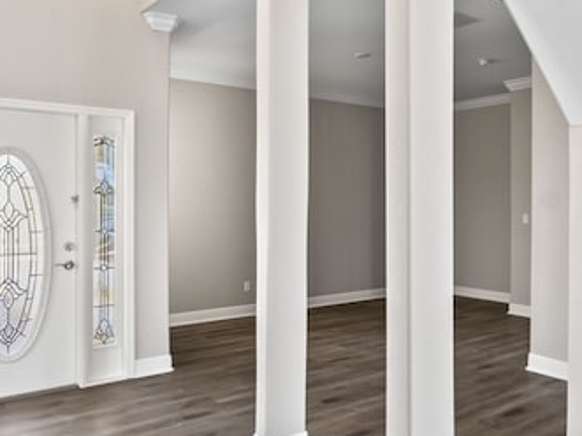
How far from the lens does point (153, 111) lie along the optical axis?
14.7ft

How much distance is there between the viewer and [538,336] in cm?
440

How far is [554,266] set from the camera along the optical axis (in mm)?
4307

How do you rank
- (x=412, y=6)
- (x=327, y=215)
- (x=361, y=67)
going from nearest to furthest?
1. (x=412, y=6)
2. (x=361, y=67)
3. (x=327, y=215)

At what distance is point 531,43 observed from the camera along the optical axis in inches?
99.9

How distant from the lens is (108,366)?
4.30m

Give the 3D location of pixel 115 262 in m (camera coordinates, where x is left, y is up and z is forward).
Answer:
(1.32, -0.34, 4.35)

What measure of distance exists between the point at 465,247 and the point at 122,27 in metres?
5.69

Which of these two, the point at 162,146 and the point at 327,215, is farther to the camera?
the point at 327,215

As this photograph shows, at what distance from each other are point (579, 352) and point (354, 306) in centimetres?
476

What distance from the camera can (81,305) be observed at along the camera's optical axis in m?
4.20

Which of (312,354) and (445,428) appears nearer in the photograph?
(445,428)

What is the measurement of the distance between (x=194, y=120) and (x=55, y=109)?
7.98 feet

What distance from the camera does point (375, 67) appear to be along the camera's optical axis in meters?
6.13

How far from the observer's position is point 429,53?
197 cm

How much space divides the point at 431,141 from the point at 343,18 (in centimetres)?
289

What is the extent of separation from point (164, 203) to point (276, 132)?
6.32 ft

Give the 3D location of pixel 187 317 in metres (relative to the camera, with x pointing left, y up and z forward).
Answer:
(1.14, -1.10, 6.34)

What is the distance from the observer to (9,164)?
13.1ft

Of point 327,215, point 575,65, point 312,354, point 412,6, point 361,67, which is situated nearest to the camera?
point 412,6

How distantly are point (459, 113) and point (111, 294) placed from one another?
588cm

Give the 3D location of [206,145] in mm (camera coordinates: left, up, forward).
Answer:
(954, 837, 6513)

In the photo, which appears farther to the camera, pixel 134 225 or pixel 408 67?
pixel 134 225
